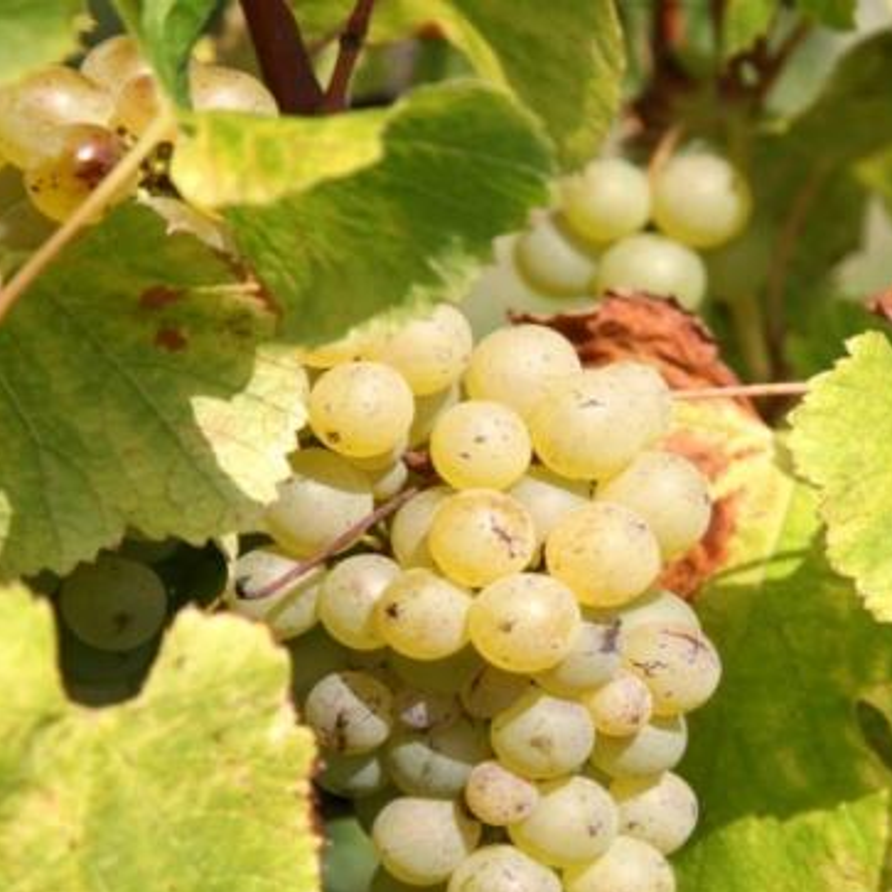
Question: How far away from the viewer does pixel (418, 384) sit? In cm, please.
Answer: 46.2 centimetres

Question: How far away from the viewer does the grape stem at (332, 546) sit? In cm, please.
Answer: 46.1 centimetres

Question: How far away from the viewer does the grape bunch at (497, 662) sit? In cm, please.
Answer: 45.2 centimetres

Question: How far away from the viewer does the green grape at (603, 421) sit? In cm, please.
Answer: 46.0 centimetres

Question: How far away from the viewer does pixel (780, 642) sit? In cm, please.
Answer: 51.0 centimetres

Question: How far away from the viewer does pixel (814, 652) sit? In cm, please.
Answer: 50.9 centimetres

